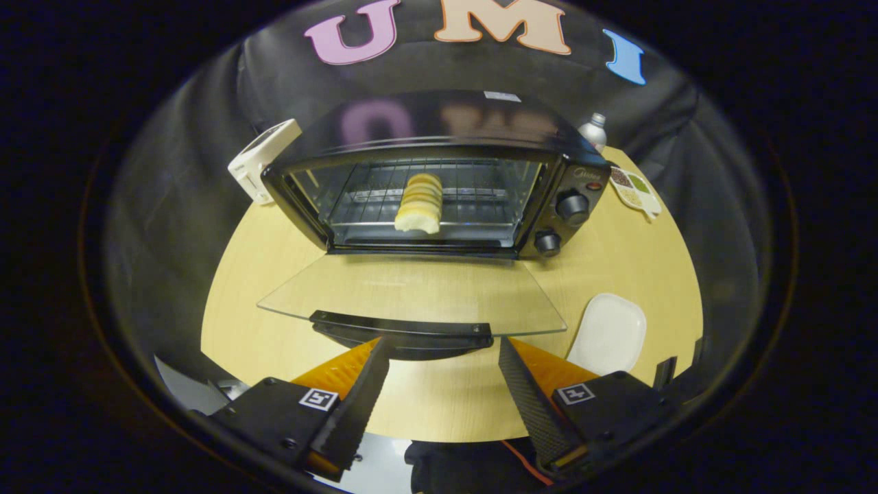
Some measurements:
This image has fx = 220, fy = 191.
Where should a highlight box go to cover the silver bottle @ (594, 130), right or left?
(1) right (2) left
-> 1
Turn this picture through a full turn: is the silver bottle @ (594, 130) then on the left or right of it?
(1) right (2) left
-> 1
To push the white oval dish @ (610, 333) off the farther of the photo's left and right edges, which side of it do I poke, left or right?
(1) right (2) left
-> 1
